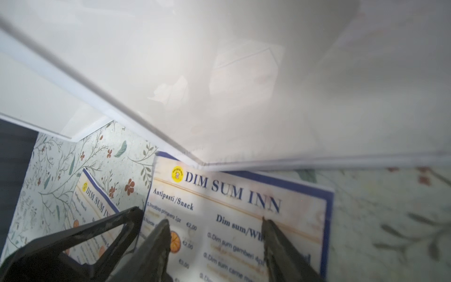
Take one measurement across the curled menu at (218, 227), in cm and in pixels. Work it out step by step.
Real size ≈ 14.7 cm
Edges: (144, 212), (328, 249)
Size in the image = √((328 − 144)² + (249 − 212)²) = 188 px
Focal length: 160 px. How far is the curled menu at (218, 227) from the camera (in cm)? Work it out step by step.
Distance = focal length × real size / size in the image = 160 × 14.7 / 188 = 12.5 cm
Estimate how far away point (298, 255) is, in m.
0.066
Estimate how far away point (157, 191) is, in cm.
15.2
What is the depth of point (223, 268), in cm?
10.5
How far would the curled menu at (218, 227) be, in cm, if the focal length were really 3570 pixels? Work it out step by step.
Distance = focal length × real size / size in the image = 3570 × 14.7 / 188 = 279.1 cm
